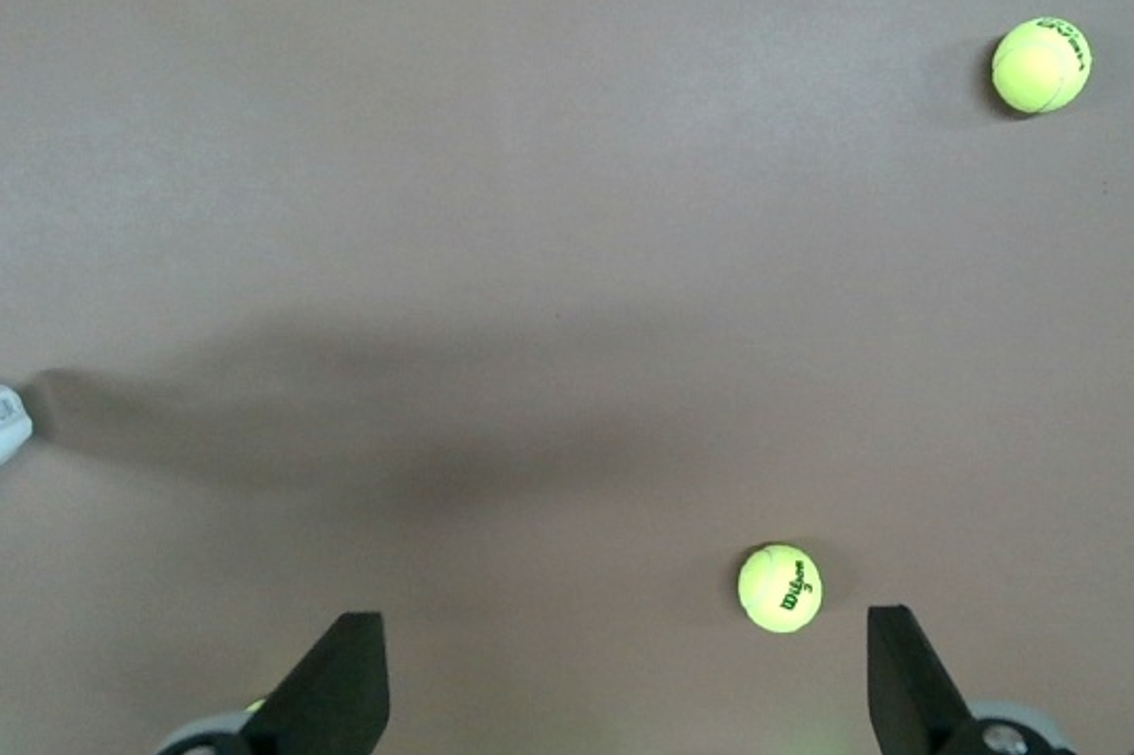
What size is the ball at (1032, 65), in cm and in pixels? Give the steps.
Actual size ≈ 6.5 cm
Edges: (993, 65), (1090, 65)
Size in pixels = 1090 - 993 = 97 px
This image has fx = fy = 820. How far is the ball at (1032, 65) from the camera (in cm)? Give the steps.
Depth = focal length * actual size / size in pixels = 820 * 6.5 / 97 = 54.9 cm
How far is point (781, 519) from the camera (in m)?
0.700
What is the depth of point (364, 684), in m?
0.146
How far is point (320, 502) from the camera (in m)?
0.706
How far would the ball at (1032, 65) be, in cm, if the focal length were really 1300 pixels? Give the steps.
Depth = focal length * actual size / size in pixels = 1300 * 6.5 / 97 = 87.1 cm
